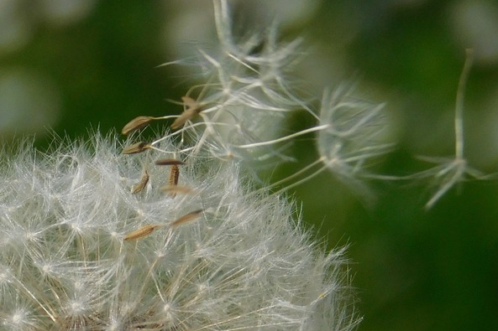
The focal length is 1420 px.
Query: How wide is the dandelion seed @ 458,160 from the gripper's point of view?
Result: 0.6 cm
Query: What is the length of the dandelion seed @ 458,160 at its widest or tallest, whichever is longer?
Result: 1.3 cm
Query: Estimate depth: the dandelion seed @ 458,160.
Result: 11.1 cm
